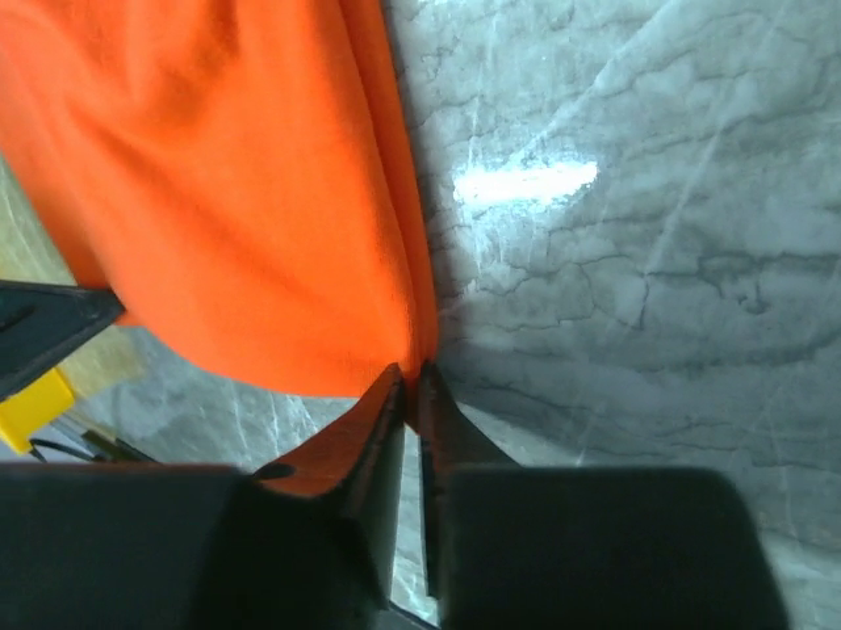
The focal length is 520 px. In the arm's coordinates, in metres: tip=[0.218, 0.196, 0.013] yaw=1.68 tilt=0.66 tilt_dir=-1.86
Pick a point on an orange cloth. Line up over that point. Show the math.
Orange cloth: pixel (208, 154)
Going straight down, the gripper lands at: (421, 368)
Error right in the picture ≈ -0.063 m
Error up in the picture ≈ 0.054 m
Picture right, in the arm's axes = (cos(yaw), sin(yaw)) = (cos(1.68), sin(1.68)) = (-0.109, 0.994)
Picture up, in the arm's axes = (-sin(yaw), cos(yaw)) = (-0.994, -0.109)
Move = error right * picture right + error up * picture up = -0.063 * (-0.109, 0.994) + 0.054 * (-0.994, -0.109) = (-0.047, -0.069) m
Target = tip + move = (0.218, 0.196) + (-0.047, -0.069) = (0.171, 0.127) m
Distance to move = sqrt((-0.047)^2 + (-0.069)^2) = 0.083 m
Lined up already (within 0.02 m)? 0.083 >= 0.02, so no
